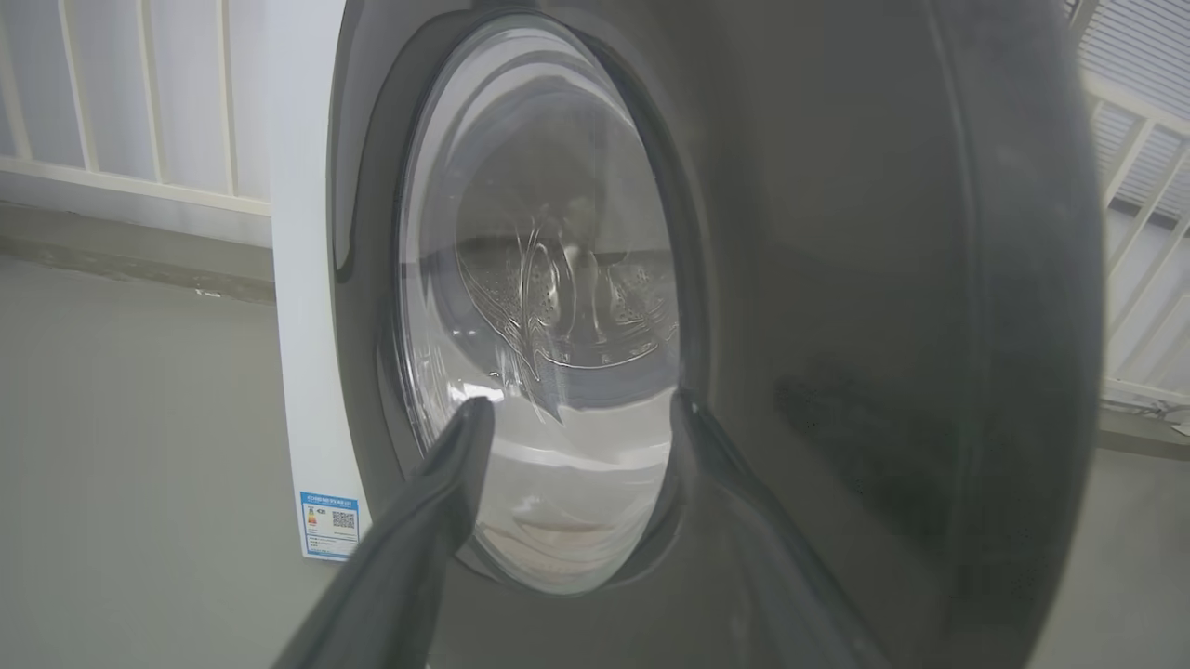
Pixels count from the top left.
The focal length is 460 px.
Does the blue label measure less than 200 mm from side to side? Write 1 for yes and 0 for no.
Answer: 1
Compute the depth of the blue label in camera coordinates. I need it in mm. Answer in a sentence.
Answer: From the lens, the blue label is about 561 mm away.
